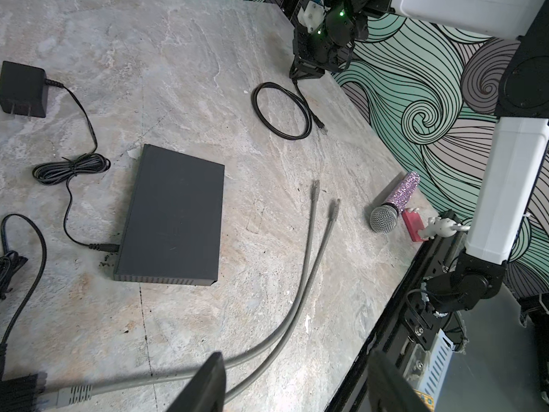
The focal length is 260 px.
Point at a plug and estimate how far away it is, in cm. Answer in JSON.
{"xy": [22, 89], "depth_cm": 28.8}
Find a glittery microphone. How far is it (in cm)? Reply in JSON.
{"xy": [383, 219], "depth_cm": 48.7}
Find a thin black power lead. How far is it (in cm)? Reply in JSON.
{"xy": [51, 172], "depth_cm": 27.4}
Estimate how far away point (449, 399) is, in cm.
42.9
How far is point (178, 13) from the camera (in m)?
0.511
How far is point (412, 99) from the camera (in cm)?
68.2
